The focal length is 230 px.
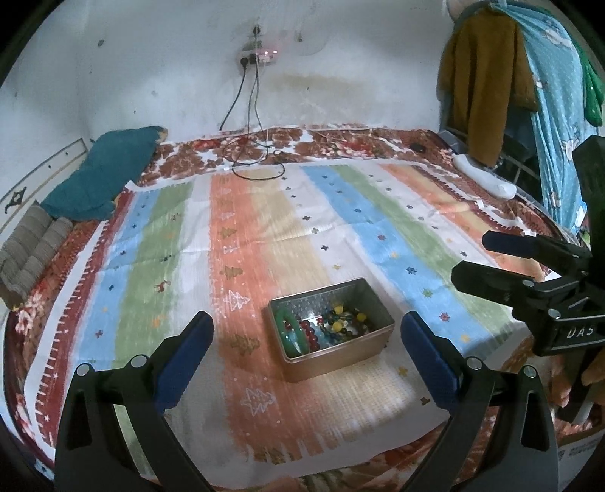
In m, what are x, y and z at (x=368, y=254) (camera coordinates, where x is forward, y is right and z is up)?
(0.460, 0.126, -0.010)

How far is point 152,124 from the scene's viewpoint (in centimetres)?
82.7

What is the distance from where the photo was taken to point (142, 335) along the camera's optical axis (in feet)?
0.92

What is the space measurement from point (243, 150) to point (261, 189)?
357mm

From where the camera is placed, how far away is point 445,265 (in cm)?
44.6

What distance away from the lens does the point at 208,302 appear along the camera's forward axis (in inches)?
13.54

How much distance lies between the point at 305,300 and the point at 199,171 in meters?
0.70

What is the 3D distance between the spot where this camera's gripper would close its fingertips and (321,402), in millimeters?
184

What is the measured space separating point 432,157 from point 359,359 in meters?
1.15

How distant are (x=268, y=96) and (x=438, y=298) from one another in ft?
3.52

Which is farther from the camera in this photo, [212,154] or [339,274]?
[212,154]

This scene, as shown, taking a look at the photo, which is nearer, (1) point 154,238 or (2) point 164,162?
(1) point 154,238

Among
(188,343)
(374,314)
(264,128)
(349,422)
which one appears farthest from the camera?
(264,128)

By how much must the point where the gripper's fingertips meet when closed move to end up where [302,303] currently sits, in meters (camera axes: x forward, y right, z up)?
(0.180, -0.006, -0.038)

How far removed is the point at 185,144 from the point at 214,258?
0.79 m

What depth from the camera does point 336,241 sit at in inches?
19.27

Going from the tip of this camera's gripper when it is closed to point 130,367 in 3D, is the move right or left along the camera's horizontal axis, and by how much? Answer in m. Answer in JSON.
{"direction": "left", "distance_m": 0.066}

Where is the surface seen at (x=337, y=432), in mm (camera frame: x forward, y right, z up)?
(203, 35, -206)

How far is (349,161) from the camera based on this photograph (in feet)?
2.97

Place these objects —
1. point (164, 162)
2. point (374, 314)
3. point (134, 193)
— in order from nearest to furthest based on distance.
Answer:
point (374, 314)
point (134, 193)
point (164, 162)

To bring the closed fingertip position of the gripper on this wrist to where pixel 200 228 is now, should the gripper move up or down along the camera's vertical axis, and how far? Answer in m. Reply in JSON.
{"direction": "up", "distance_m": 0.086}

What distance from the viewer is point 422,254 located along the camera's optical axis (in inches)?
18.53

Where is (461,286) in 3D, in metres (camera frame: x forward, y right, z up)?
(0.112, 0.089, -0.021)

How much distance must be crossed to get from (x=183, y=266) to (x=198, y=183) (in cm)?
39.0

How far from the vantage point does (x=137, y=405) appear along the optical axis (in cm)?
4.6

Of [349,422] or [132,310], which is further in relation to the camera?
[132,310]

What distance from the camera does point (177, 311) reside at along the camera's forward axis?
325 millimetres
